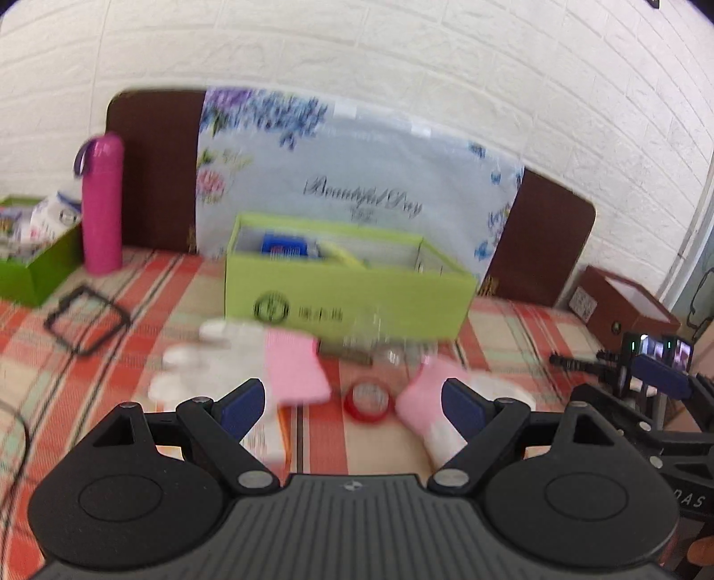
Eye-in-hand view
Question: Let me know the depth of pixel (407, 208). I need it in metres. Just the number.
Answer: 0.475

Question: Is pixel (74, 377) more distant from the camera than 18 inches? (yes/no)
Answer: No.

